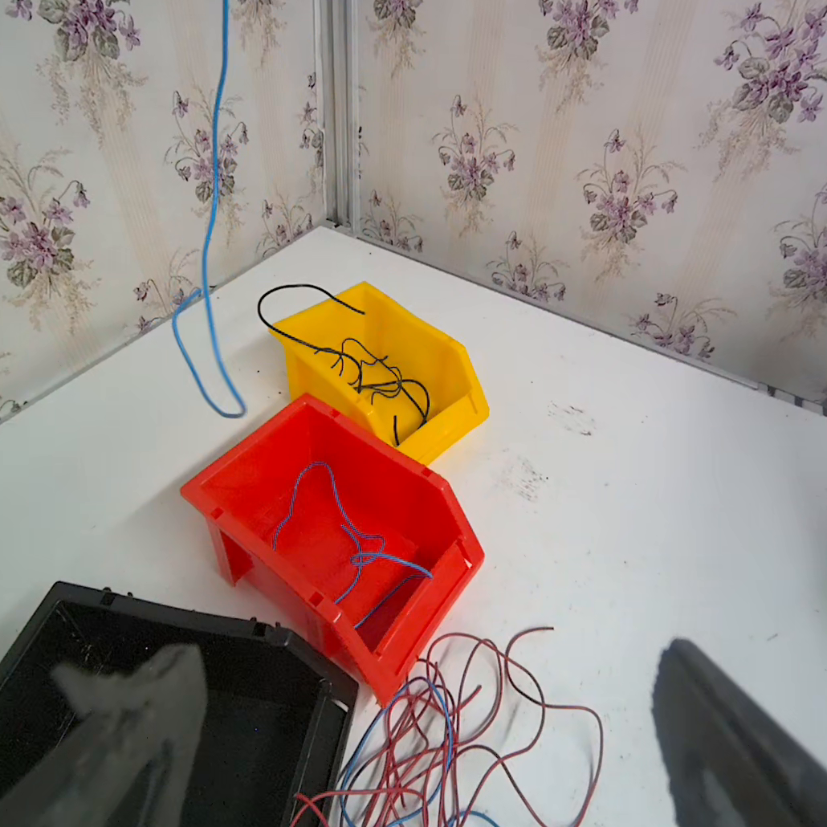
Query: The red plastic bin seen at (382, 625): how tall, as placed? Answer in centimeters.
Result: About 7.9 cm.
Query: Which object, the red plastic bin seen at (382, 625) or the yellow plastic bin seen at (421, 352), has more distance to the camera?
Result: The yellow plastic bin.
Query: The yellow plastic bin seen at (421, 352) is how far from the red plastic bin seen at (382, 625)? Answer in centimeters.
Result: About 23.8 cm.
